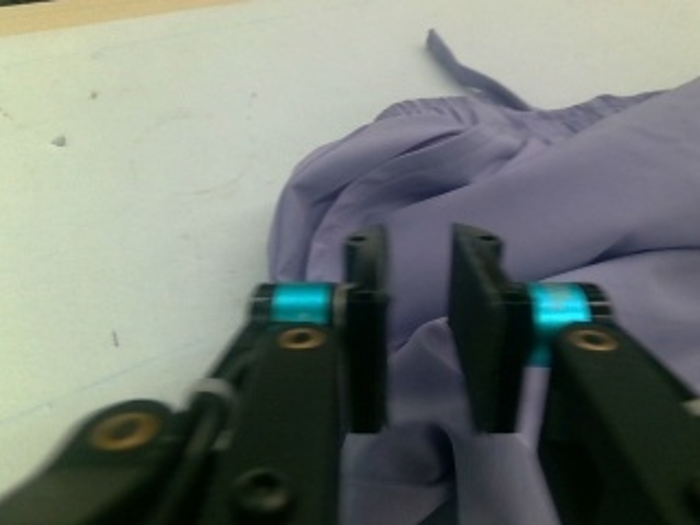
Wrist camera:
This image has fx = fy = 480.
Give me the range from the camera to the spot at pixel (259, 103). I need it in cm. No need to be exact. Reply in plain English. Its depth is about 23cm.
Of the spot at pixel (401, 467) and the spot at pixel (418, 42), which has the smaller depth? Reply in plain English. That would be the spot at pixel (401, 467).
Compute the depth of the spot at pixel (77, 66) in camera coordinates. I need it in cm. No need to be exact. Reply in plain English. Roughly 23cm from the viewpoint.
